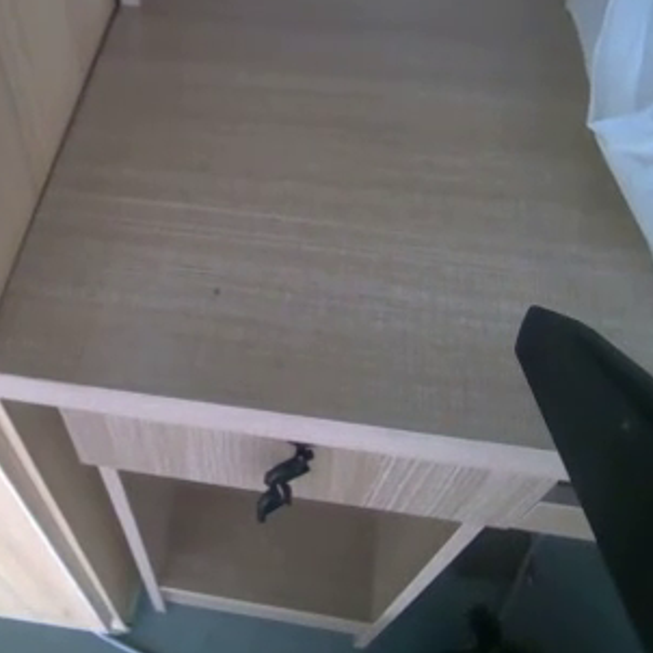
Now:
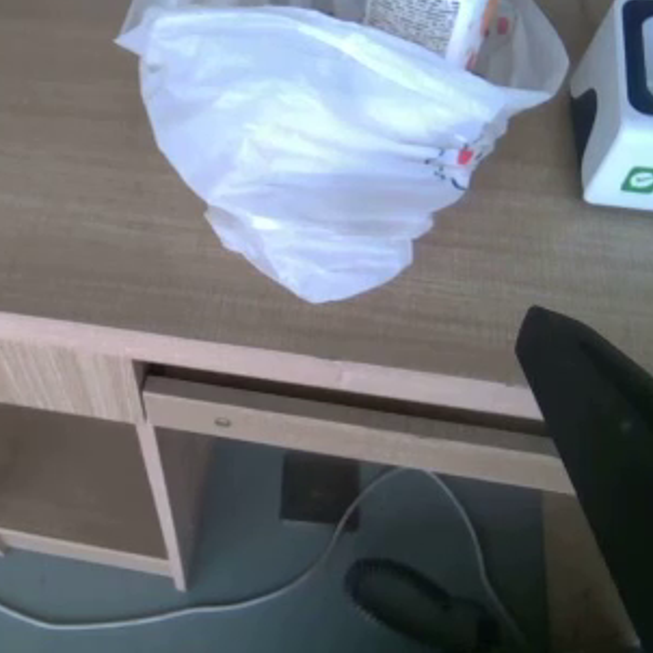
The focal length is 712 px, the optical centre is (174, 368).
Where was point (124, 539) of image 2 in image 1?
[318, 602]
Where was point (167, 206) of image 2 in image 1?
[614, 308]
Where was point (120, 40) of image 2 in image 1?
[594, 125]
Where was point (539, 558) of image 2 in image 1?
out of view
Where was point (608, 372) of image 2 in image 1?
on the gripper
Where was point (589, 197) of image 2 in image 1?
out of view
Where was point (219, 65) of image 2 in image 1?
out of view
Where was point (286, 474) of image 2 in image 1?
hidden
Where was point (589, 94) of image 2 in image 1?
out of view
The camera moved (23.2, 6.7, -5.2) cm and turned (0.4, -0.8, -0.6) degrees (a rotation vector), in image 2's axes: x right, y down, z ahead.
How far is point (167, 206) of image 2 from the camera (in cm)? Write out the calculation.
In image 1: (614, 308)
Lens distortion: small
Corrected for the turn = (614, 308) rotated by (-0.4, 0.8, 0.6) degrees = (628, 317)
Parallax in x = 628 - 167 = 461 px
Pixels from centre = 628 - 174 = 454 px
Depth = (focal length * move right - pixels from centre * move ahead) / parallax = (712 * 23.2 - 454 * (-5.2)) / 461 = (16518.4 - (-2360.8)) / 461 = 18879.2 / 461 = 41.0 cm
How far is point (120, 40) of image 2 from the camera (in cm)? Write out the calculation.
In image 1: (594, 125)
Lens distortion: small
Corrected for the turn = (594, 125) rotated by (-0.4, 0.8, 0.6) degrees = (609, 133)
Parallax in x = 609 - 120 = 489 px
Pixels from centre = 609 - 174 = 435 px
Depth = (focal length * move right - pixels from centre * move ahead) / parallax = (712 * 23.2 - 435 * (-5.2)) / 489 = (16518.4 - (-2262)) / 489 = 18780.4 / 489 = 38.4 cm
